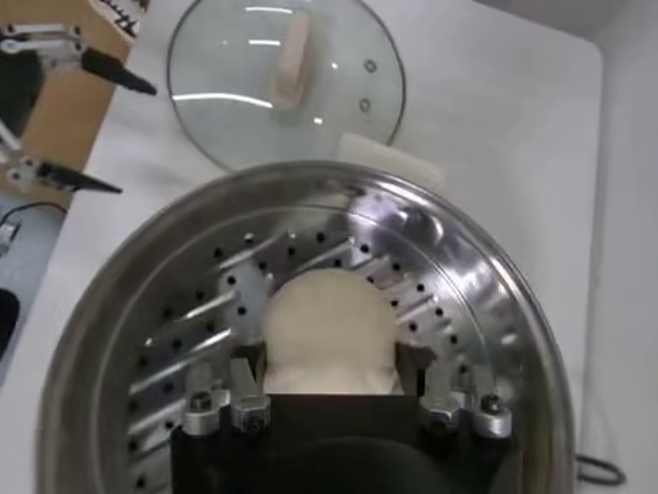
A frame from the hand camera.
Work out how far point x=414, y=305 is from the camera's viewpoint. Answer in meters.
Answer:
0.330 m.
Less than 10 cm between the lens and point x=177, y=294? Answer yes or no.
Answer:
No.
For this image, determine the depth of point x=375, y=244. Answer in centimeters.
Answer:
33.4 cm.
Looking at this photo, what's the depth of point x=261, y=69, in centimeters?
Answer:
51.8 cm.
